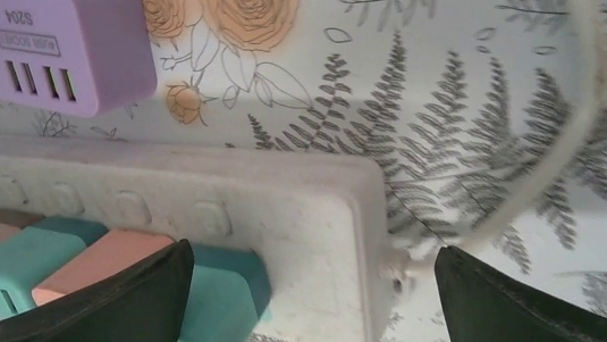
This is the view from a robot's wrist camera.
Best lateral move for the gripper to clear the purple socket block at column 64, row 44: right.
Centring the teal plug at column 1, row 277 horizontally in the photo means moving it to the right.
direction to move the purple socket block at column 64, row 44 to reach the white power strip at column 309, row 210, left or right: right
